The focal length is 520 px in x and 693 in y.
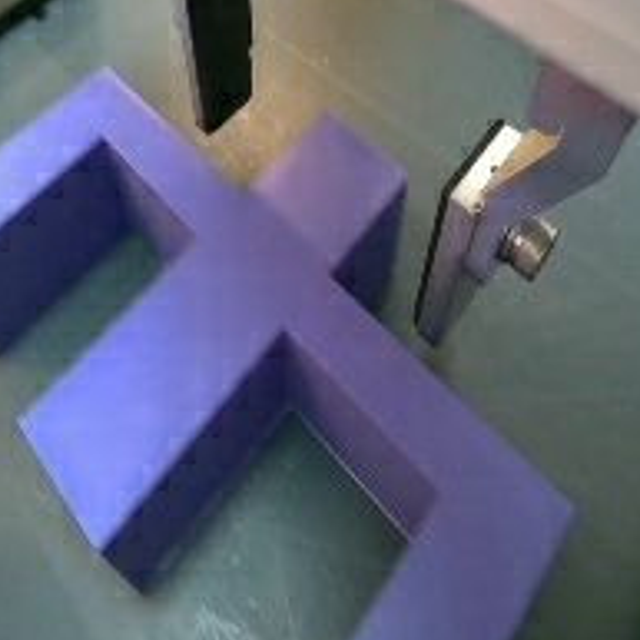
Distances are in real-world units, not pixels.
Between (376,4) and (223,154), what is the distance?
89 millimetres

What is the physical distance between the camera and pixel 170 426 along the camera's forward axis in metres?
0.108

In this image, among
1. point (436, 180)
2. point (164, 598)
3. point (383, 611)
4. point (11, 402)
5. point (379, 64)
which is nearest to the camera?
point (383, 611)

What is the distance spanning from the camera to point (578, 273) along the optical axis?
162 millimetres

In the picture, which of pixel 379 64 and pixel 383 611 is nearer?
pixel 383 611

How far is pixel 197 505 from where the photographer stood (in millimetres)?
124

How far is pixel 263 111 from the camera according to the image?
19.3cm

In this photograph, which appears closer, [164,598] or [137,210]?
[164,598]

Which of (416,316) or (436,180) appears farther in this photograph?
(436,180)

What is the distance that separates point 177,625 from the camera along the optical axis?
0.120 meters

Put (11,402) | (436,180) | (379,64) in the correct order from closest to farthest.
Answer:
(11,402), (436,180), (379,64)

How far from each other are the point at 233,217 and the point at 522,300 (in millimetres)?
88

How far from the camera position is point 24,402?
0.469 ft

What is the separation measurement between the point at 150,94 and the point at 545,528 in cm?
17.4

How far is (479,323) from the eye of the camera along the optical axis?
0.154m

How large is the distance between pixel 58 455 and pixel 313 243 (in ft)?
0.223

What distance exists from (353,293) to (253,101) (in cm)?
8.5

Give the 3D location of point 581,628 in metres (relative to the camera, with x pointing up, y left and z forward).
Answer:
(-0.053, -0.059, 0.121)

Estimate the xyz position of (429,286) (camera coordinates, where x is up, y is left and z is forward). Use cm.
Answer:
(0.6, -2.8, 13.5)

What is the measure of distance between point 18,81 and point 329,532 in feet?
0.600

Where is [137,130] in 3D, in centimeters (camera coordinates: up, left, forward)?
(4.1, 5.3, 14.5)

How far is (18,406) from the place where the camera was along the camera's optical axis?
0.467 feet

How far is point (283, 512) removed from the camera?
131 millimetres
